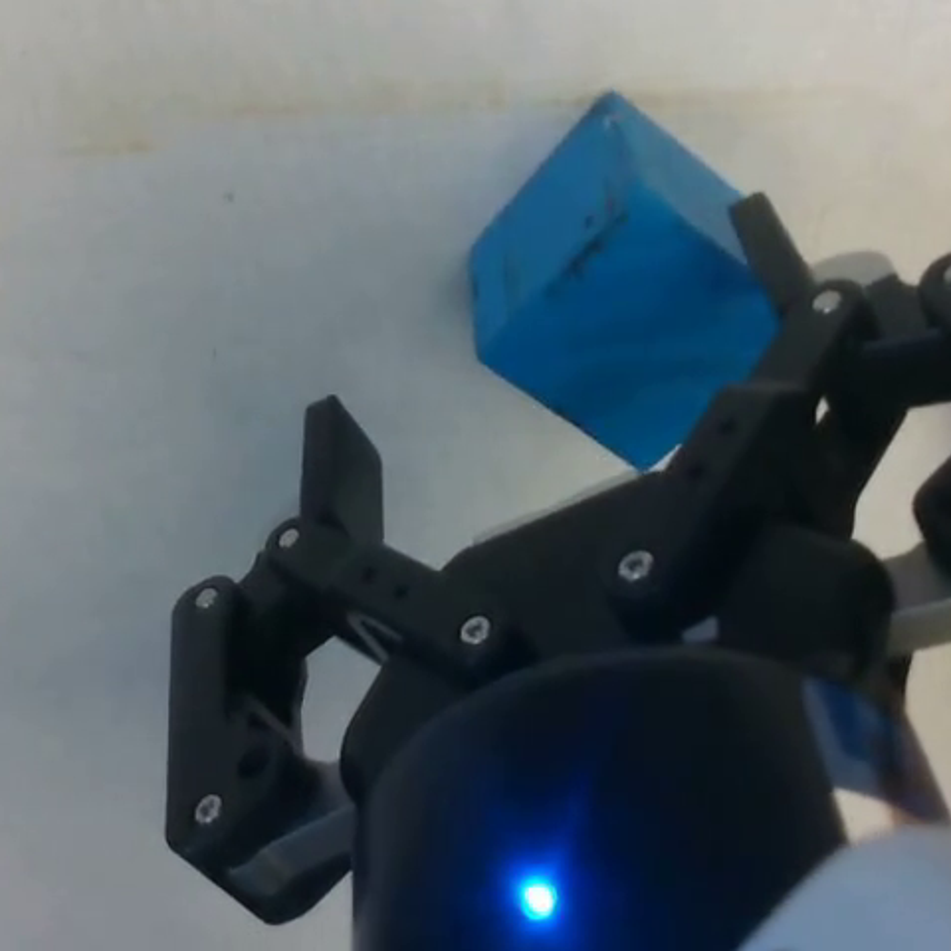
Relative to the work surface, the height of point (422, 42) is 0.0 centimetres.
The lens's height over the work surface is 26.3 centimetres.
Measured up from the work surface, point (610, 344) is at 5.9 centimetres.
